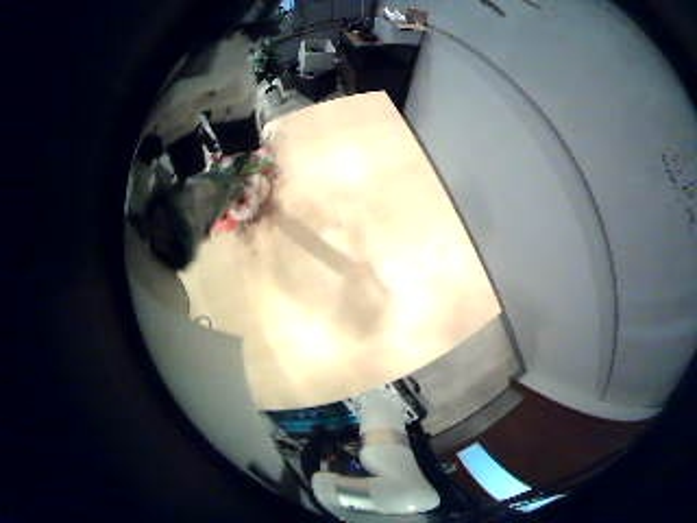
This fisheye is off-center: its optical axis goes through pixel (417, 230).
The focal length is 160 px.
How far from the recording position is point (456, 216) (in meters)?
0.390

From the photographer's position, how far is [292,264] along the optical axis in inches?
10.84

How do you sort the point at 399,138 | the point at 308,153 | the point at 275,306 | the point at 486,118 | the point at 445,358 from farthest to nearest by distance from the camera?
the point at 445,358, the point at 486,118, the point at 399,138, the point at 308,153, the point at 275,306

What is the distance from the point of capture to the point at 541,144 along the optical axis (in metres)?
0.476

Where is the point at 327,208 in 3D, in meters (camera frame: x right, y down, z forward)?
(-0.192, -0.047, 0.320)

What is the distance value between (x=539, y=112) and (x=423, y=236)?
624mm

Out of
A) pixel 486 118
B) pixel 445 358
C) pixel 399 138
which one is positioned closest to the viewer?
pixel 399 138

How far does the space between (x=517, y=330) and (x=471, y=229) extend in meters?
0.811

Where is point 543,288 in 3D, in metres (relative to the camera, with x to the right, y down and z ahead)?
(0.644, 0.300, 0.678)

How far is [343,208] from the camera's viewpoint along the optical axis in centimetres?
32.8

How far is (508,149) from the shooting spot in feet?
2.010

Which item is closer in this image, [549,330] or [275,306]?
[275,306]

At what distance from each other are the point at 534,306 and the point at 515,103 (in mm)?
1022

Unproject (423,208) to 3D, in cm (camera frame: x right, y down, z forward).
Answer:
(1.3, -5.1, 37.4)

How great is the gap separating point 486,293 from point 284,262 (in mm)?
458

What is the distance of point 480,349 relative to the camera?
980 mm

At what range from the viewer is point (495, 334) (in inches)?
40.70

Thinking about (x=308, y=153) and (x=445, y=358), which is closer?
(x=308, y=153)

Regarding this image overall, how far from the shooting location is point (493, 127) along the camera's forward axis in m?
0.629

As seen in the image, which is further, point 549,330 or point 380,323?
point 549,330

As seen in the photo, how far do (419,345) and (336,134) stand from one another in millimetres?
546

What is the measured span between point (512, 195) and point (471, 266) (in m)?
0.517

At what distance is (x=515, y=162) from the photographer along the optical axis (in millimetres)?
613
